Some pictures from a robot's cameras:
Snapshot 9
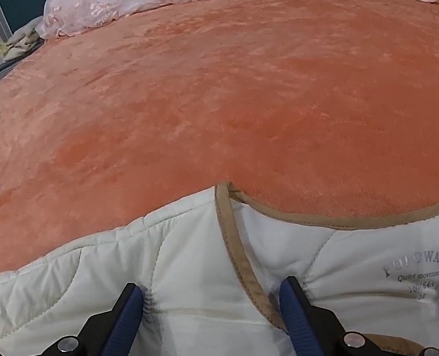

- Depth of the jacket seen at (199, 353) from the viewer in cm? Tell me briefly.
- About 8.8cm.
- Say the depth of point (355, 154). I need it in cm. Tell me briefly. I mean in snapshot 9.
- Roughly 14.7cm.
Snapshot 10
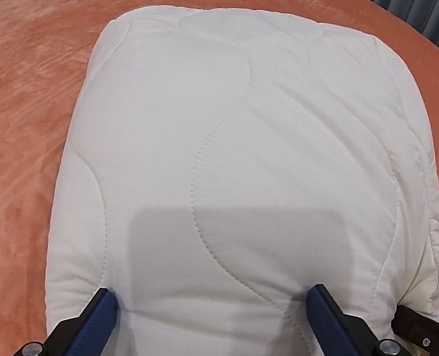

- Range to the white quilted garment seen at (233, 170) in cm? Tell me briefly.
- Maybe 12.7cm.
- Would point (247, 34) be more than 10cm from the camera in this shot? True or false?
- True
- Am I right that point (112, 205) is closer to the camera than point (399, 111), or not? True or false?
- True
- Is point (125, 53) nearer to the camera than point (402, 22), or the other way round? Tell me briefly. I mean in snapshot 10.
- Should be point (125, 53).
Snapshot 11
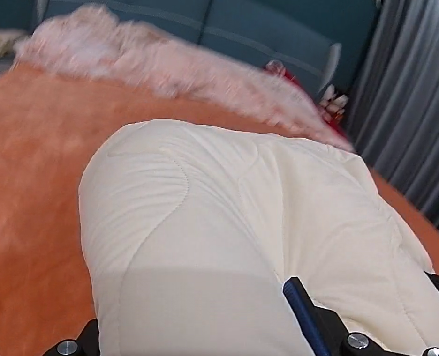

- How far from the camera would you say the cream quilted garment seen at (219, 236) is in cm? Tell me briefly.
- Estimated at 10.6cm.
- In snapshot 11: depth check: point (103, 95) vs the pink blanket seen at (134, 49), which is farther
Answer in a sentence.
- It would be the pink blanket seen at (134, 49).
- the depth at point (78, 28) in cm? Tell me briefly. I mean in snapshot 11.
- About 102.9cm.
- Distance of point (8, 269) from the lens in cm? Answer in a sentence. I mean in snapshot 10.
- Point (8, 269) sits about 16.8cm away.
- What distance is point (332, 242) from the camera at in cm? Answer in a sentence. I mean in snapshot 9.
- I'd estimate 11.1cm.
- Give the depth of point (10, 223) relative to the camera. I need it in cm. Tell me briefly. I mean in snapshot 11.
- 30.1cm, roughly.
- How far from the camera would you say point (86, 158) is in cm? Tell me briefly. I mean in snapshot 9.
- 18.9cm from the camera.
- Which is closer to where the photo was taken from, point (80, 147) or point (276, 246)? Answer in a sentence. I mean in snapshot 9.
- Point (276, 246) is closest.
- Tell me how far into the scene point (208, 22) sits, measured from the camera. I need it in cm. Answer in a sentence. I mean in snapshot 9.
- The camera is 43.6cm from point (208, 22).
